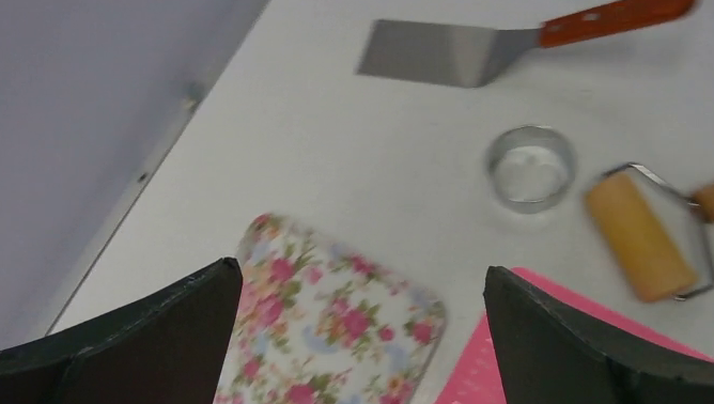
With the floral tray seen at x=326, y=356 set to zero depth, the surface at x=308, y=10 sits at 15.5 cm.
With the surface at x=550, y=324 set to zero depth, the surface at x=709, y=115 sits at 28.5 cm.
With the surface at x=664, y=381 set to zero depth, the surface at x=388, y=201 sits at 38.7 cm.
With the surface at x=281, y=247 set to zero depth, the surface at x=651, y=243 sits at -13.1 cm.
